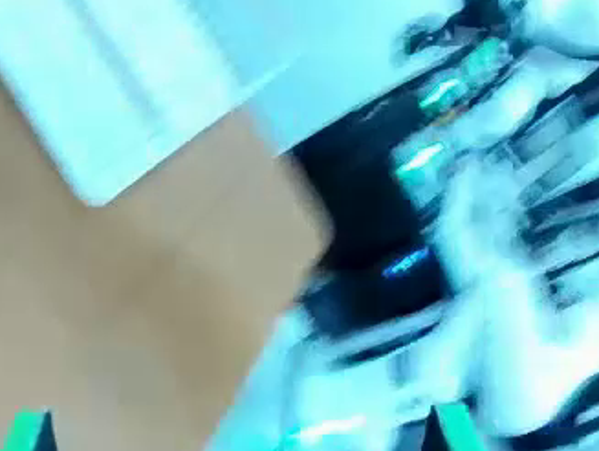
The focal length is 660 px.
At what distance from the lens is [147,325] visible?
0.662 metres

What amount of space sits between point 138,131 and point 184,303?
0.212 meters

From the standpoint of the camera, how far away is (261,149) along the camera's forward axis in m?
1.019

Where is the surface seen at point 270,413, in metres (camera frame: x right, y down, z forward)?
(-0.039, 0.267, 0.921)

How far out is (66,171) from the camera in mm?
640

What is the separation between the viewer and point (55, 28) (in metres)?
0.701

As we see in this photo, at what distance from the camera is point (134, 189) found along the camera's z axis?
723 mm

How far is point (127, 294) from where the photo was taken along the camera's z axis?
2.135 ft

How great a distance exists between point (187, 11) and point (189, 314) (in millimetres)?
503

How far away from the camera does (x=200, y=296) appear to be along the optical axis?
75.4 cm

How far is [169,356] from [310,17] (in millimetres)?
1581

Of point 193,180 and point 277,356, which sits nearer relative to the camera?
point 193,180

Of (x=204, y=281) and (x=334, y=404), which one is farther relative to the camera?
(x=334, y=404)

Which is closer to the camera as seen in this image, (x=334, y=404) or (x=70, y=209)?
(x=70, y=209)

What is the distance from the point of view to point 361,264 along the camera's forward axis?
7.177 feet

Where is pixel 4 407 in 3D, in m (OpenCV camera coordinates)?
(-0.231, 0.145, 0.475)

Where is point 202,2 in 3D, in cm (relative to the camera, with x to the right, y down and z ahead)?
(-15.1, -35.9, 102.0)

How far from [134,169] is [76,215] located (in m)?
0.117

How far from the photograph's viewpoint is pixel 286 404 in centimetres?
95.2

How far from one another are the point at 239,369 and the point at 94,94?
0.359 metres

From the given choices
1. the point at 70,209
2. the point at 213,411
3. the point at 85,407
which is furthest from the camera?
the point at 213,411

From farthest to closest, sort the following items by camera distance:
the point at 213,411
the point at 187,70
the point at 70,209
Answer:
the point at 187,70 → the point at 213,411 → the point at 70,209

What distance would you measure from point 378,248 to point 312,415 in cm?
116.6
